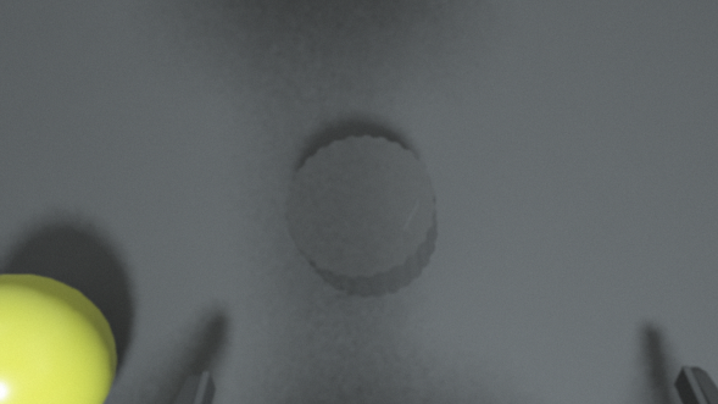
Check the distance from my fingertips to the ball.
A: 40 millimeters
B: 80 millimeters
B
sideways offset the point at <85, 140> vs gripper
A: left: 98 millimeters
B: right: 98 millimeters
A
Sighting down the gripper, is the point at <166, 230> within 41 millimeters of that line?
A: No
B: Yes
A
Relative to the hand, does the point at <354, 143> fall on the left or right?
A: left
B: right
A
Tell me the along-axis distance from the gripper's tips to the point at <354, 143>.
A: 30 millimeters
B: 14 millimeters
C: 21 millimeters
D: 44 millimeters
D
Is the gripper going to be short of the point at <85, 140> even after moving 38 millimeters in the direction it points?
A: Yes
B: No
A
